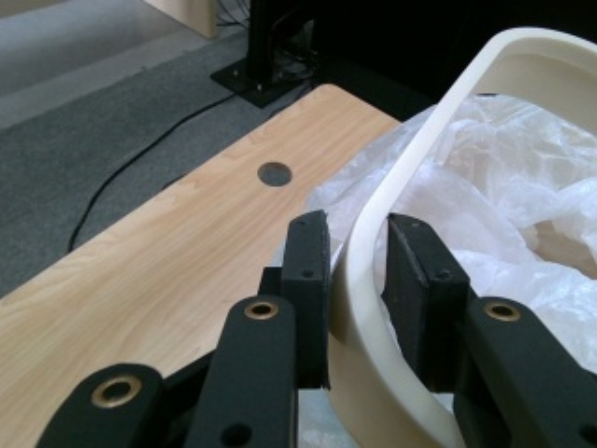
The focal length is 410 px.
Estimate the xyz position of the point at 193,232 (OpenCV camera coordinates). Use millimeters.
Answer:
(-129, 10, 509)

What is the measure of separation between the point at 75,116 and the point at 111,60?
1.274ft

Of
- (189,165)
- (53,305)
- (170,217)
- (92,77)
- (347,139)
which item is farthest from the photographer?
(92,77)

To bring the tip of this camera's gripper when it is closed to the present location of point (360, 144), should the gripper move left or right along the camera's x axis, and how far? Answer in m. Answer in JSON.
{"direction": "right", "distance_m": 0.085}

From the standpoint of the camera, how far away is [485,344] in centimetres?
6.2

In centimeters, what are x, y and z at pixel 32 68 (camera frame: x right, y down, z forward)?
(-107.3, -63.1, 168.9)

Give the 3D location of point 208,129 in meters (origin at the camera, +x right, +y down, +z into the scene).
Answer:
(-0.346, -0.363, 1.583)

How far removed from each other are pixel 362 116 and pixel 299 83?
1210 mm

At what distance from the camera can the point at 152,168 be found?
4.708ft

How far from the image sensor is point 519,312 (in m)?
0.068

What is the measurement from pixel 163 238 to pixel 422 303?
46.2 cm

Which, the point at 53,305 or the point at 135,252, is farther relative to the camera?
the point at 135,252

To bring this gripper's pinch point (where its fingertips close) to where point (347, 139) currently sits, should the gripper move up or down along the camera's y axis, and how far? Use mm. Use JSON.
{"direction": "up", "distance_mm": 145}

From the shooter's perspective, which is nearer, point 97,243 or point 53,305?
point 53,305

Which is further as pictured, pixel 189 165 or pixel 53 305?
pixel 189 165

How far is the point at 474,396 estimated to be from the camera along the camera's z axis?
0.069 meters

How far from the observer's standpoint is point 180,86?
1.728 metres

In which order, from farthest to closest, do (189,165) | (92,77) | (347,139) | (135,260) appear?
(92,77) → (189,165) → (347,139) → (135,260)

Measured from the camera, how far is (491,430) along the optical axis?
6.4 cm

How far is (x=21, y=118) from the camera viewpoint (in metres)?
1.510

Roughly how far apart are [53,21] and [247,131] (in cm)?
112.1

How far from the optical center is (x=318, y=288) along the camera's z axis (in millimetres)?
78

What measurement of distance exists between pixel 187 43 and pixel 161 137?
0.662m

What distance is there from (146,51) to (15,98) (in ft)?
1.849

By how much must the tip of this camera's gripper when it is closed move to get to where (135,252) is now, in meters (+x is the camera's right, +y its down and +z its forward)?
(-0.205, 0.026, 0.369)

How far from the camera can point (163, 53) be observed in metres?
1.867

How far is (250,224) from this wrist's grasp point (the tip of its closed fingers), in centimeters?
41.9
